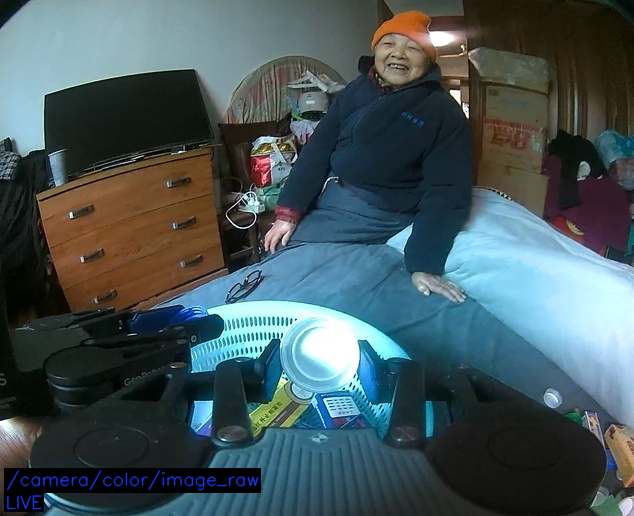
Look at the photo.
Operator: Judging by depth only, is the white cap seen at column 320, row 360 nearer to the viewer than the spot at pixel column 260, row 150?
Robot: Yep.
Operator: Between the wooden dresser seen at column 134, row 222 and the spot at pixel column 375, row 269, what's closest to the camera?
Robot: The spot at pixel column 375, row 269.
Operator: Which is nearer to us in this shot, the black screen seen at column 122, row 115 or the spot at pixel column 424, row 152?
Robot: The spot at pixel column 424, row 152.
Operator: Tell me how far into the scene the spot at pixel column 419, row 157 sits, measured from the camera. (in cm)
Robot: 77.1 cm.
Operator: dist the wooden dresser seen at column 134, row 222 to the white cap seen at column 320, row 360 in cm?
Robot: 145.7 cm.
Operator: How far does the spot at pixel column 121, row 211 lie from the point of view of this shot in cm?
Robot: 116.2 cm.
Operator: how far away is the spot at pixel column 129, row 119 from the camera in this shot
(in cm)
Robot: 123.6 cm.
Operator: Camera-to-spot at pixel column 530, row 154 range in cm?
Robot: 132.7 cm.
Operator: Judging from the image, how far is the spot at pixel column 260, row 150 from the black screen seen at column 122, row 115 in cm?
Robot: 89.2 cm.
